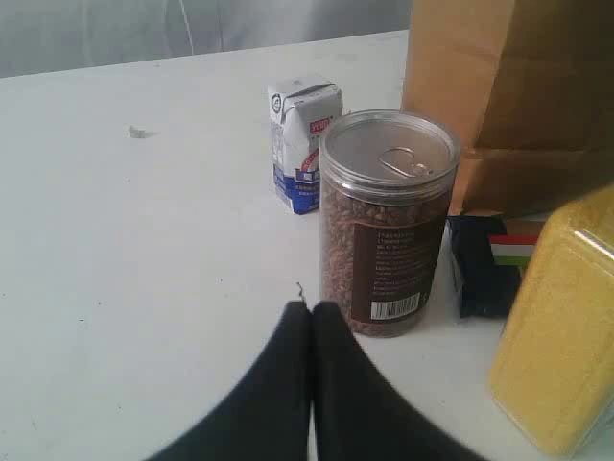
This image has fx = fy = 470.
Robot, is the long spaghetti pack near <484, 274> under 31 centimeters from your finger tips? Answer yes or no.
Yes
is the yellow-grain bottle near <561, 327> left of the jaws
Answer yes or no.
No
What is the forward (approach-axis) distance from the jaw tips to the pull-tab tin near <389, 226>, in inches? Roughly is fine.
5 inches
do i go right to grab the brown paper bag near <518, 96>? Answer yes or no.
Yes
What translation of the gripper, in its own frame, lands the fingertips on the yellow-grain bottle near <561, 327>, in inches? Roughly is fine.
4 inches to the right, then 2 inches down, then 3 inches forward
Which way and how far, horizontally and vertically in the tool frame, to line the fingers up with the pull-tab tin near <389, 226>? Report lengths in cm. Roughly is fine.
4 centimeters to the right, then 2 centimeters down
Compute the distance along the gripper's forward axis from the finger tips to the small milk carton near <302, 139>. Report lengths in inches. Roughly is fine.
10 inches
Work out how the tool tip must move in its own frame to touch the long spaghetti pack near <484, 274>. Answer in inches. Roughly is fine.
5 inches to the right, then 3 inches down, then 7 inches forward
